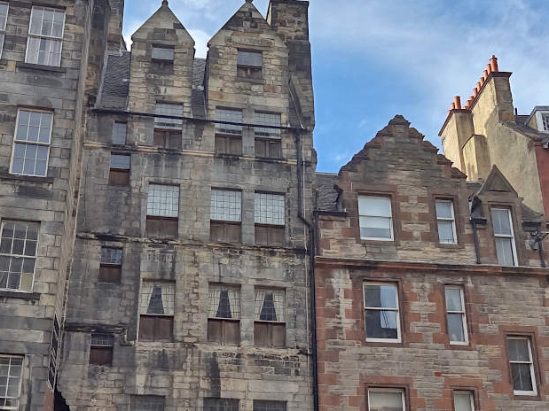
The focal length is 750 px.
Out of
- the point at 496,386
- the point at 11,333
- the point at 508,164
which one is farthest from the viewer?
the point at 508,164

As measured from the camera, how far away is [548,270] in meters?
26.4

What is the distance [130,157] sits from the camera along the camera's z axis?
26050mm

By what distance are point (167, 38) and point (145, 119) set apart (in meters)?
3.59

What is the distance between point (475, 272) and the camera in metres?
26.1

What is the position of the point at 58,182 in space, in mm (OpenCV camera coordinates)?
(-6631, -714, 22831)

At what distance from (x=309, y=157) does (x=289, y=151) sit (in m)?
0.77

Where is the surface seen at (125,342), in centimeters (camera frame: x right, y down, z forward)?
(-468, 430, 2310)

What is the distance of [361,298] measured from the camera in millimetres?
25127

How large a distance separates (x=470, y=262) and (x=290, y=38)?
443 inches

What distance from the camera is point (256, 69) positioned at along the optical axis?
28.7 m

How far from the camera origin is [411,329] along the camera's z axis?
24911 mm

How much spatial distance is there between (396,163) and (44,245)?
510 inches

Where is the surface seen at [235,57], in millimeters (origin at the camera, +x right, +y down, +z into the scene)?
(-1501, -5611, 28717)

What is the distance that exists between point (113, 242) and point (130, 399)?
519 centimetres

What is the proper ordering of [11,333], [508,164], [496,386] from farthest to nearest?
1. [508,164]
2. [496,386]
3. [11,333]

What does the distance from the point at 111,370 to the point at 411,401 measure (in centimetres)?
955

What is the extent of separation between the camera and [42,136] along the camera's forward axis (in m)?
23.6

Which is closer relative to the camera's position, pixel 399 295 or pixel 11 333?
pixel 11 333

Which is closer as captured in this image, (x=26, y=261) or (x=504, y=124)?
(x=26, y=261)

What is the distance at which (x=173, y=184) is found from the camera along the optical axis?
1018 inches

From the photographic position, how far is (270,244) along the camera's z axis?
25.6 m

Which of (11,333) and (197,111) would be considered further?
(197,111)
